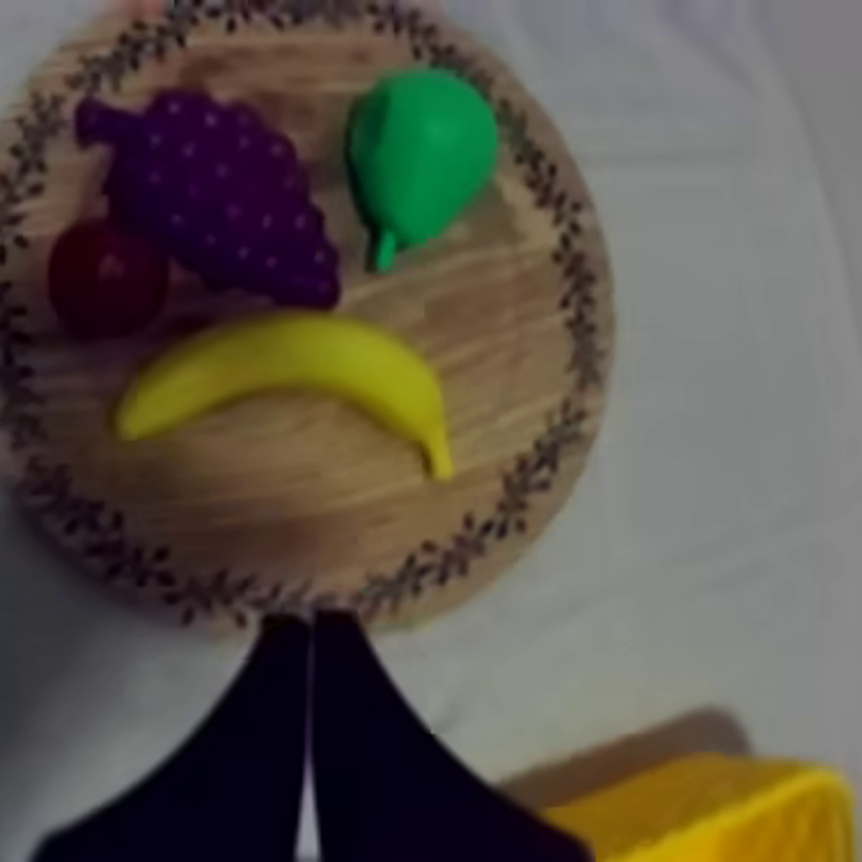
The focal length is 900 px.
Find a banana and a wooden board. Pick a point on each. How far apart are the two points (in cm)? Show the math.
Banana: at (292, 349), depth ~ 34.5 cm
Wooden board: at (264, 512), depth ~ 37.4 cm
Difference across the image ~ 6.7 cm
Depth difference = 37.4 - 34.5 = 2.9 cm
Distance = sqrt(difference across the image**2 + depth difference**2) = sqrt(6.7**2 + 2.9**2) = 7.3 cm
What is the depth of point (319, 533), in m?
0.380
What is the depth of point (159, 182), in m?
0.325
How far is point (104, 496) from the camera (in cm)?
34.9
